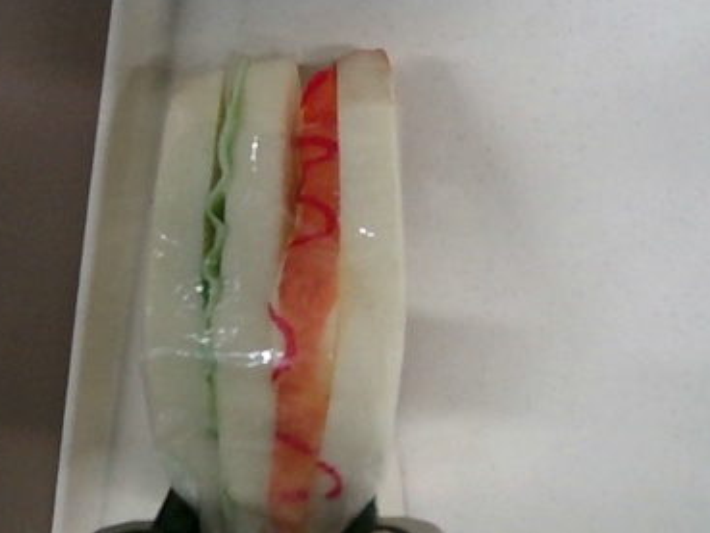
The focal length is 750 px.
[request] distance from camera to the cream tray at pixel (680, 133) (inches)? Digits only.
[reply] 6.7
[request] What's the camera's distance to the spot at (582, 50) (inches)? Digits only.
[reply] 6.5
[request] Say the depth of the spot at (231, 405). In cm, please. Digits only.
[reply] 12.8
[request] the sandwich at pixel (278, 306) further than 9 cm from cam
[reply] Yes
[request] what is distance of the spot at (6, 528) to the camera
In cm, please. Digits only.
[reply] 24.2
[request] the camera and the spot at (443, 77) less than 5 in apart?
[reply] No
